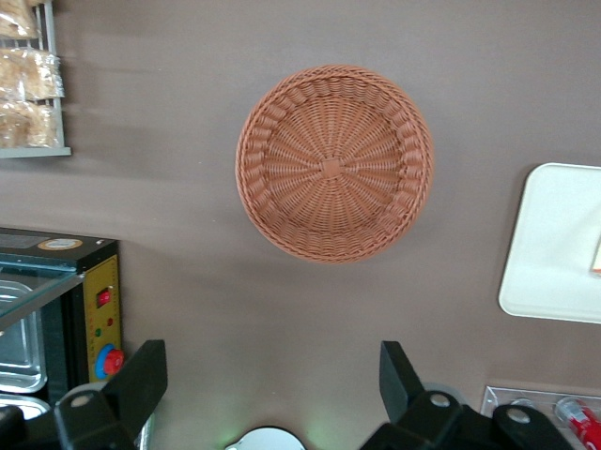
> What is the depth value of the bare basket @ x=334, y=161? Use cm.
About 57.9 cm from the camera.
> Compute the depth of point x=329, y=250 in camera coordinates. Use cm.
Point x=329, y=250 sits about 59.0 cm away.
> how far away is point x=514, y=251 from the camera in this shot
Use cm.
Roughly 61.4 cm from the viewpoint.
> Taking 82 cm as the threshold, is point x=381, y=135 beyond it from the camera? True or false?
False.
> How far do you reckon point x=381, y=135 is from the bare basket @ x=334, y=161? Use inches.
I'd say 3.3 in.
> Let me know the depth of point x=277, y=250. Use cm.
63.8 cm from the camera.
